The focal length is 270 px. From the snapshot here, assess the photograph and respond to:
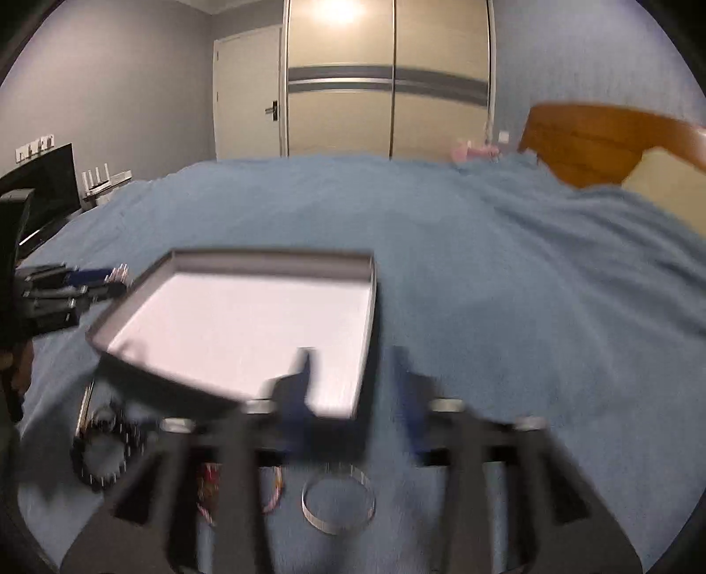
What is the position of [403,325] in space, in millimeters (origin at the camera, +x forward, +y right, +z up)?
(257, 53, -35)

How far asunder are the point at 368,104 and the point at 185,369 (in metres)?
2.336

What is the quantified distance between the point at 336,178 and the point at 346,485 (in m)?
0.835

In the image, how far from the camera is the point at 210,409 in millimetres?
185

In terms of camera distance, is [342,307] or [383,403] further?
[342,307]

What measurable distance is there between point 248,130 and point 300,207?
2.792 meters

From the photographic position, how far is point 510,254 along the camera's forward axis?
0.388m

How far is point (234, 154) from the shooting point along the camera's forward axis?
2744mm

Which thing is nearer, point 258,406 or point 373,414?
point 258,406

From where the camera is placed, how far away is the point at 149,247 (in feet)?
1.372

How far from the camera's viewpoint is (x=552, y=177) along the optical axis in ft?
2.727

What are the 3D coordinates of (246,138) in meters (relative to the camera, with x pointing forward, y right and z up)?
(2.626, -1.164, 1.734)

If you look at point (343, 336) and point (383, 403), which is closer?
point (383, 403)

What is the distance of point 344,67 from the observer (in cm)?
169.5

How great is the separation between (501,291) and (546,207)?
1.495ft

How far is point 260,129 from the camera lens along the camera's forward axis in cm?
256.3

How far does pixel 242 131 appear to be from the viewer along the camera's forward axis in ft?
8.459
